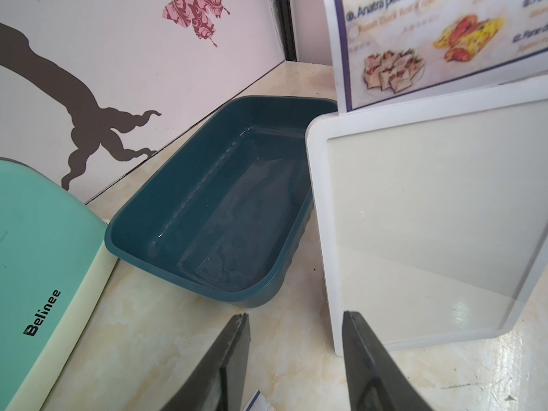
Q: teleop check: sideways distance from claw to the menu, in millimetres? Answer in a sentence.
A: Seen from the wrist camera, the menu is offset from the fingertips by 55 millimeters to the right.
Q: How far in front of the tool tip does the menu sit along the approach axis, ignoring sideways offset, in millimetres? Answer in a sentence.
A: The forward offset of the menu from the gripper's fingertips along the tool axis is 61 millimeters.
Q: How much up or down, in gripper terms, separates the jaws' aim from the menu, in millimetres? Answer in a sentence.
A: The TCP, moving up or down in the tool frame to center on the menu, needs to go 98 millimeters up.
